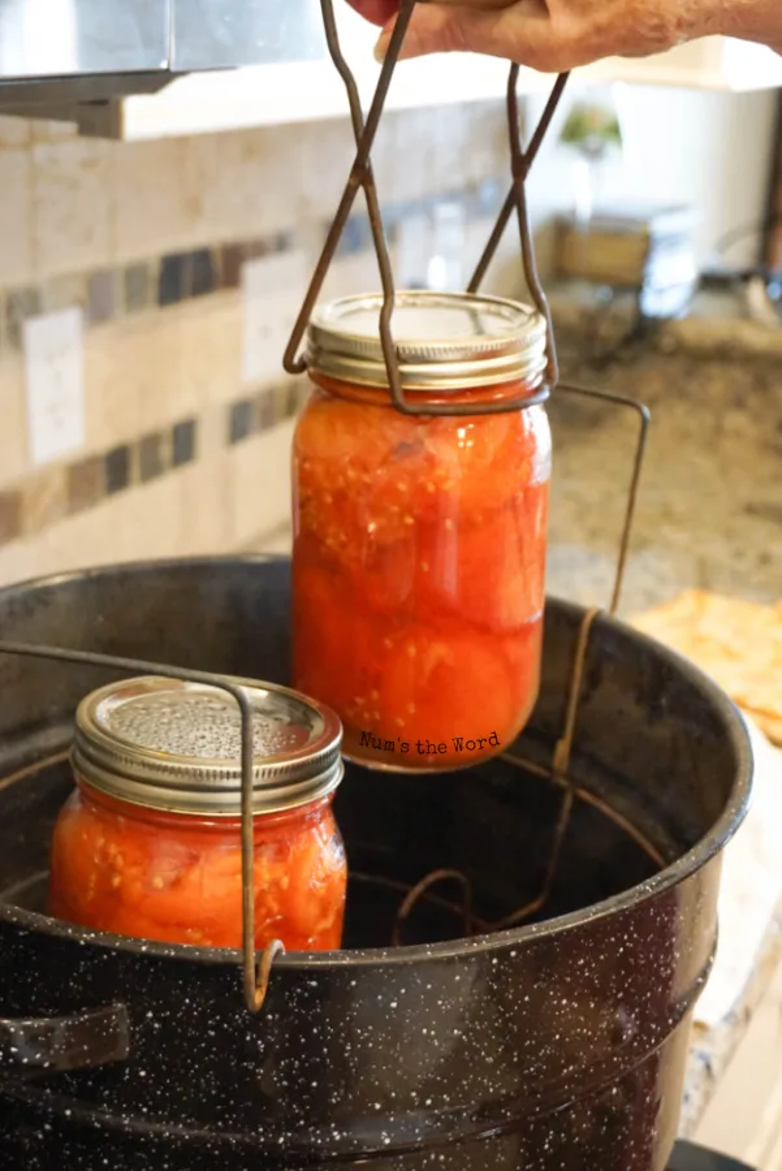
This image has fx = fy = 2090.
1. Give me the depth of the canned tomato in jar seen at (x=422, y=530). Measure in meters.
Close to 0.737 meters.
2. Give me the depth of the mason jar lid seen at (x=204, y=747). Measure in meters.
Close to 0.739 meters.
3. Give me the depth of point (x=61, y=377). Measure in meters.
Close to 1.083 meters.
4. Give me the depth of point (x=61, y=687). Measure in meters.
Close to 0.873 meters.
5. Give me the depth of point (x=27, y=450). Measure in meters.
Close to 1.073 meters.
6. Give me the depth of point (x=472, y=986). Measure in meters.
Close to 0.648 meters.
